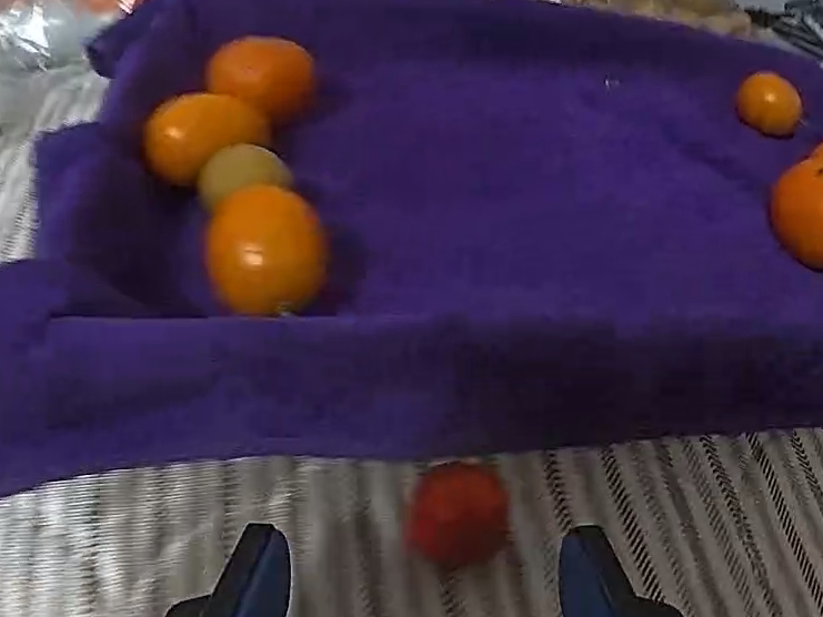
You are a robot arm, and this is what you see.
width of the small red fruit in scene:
21 millimetres
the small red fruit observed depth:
135 millimetres
